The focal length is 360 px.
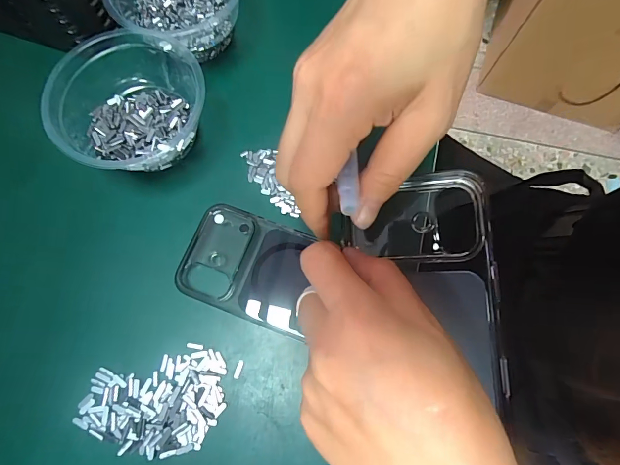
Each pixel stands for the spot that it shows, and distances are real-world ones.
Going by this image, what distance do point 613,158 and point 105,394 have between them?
144.5 centimetres

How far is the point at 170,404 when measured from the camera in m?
0.24

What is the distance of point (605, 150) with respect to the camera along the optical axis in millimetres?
1130

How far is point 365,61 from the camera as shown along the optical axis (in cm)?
13.7

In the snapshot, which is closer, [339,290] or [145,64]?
[339,290]

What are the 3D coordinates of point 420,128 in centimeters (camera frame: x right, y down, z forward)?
(4.8, -4.5, 15.5)

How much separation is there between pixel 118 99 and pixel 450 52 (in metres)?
0.26

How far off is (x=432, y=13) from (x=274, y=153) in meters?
0.18

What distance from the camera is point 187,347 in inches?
10.08

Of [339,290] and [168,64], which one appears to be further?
[168,64]

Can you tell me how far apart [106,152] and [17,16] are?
5.67 inches

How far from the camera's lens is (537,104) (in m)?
1.16

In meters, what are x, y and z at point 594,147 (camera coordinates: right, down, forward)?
(0.895, -0.268, 1.133)

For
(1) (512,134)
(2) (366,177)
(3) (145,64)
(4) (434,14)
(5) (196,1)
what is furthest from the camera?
(1) (512,134)

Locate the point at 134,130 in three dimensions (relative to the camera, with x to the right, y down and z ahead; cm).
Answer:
(-14.1, -8.2, 28.9)

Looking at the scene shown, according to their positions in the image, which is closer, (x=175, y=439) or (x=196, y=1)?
(x=175, y=439)

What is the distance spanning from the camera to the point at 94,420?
0.24 metres

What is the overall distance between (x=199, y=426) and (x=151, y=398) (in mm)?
38

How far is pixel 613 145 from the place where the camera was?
1131mm

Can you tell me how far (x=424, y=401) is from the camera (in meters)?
0.13

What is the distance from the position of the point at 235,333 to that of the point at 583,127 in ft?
4.45

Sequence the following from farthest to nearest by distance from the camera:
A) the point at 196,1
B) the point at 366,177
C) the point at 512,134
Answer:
the point at 512,134, the point at 196,1, the point at 366,177

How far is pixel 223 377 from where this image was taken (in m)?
0.25
